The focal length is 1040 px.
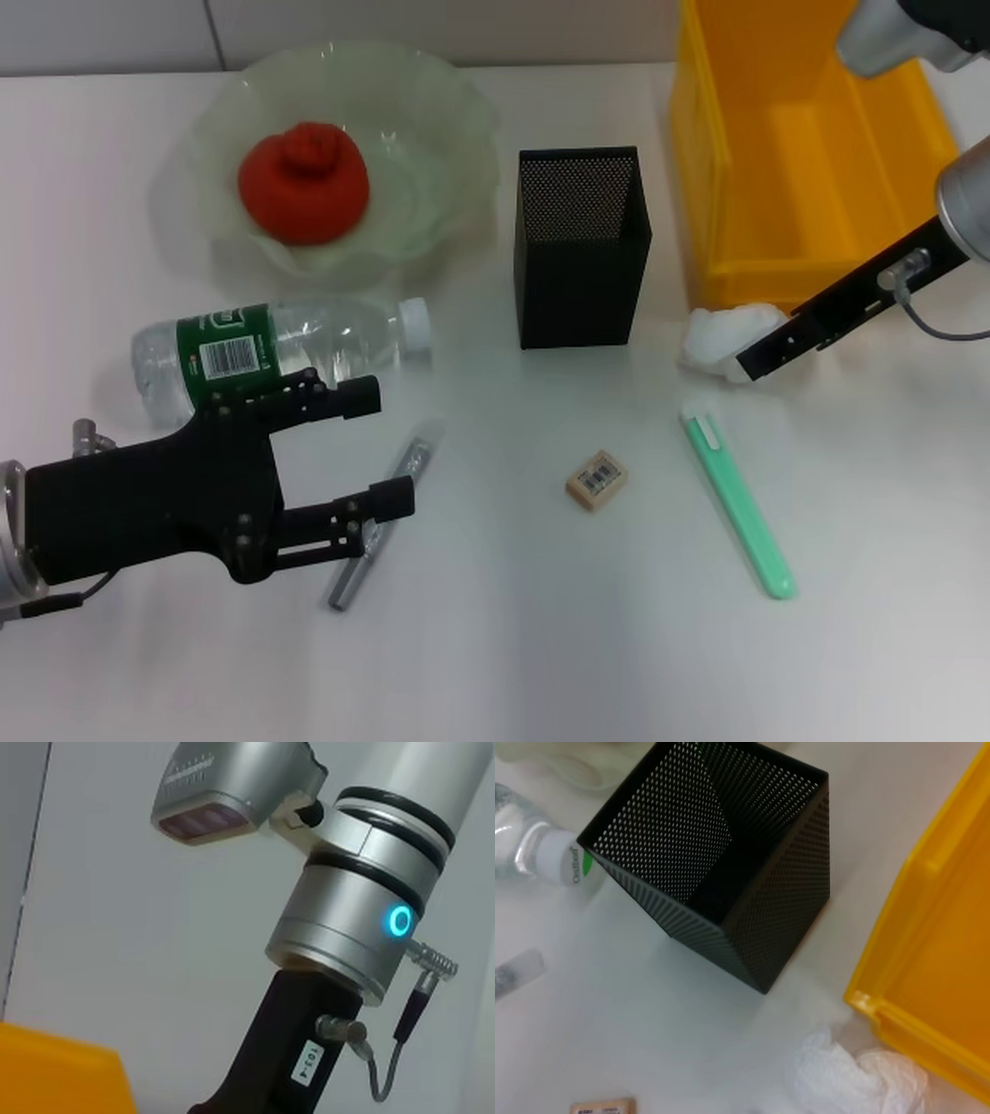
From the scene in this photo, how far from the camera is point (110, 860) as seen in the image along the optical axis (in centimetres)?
90.9

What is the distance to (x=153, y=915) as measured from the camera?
0.901m

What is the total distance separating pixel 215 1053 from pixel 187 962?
8.1 cm

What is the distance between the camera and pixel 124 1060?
0.906m

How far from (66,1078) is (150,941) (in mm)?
362

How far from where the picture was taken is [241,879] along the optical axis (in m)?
0.885

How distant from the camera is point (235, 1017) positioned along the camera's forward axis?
2.905 ft

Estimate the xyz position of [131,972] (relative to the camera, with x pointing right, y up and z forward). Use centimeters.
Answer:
(-10.1, -3.9, 90.5)

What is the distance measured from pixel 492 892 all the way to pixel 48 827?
0.385 m

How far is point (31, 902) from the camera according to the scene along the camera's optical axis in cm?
92.3

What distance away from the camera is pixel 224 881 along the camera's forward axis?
88.8 centimetres

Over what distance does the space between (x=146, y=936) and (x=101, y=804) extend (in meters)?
0.123

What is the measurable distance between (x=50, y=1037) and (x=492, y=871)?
1.408ft

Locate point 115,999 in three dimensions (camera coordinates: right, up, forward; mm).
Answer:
(-115, -63, 908)

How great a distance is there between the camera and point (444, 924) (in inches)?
33.43

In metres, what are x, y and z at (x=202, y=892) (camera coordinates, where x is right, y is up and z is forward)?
(-0.038, 0.031, 0.892)

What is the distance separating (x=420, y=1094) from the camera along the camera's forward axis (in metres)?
0.852
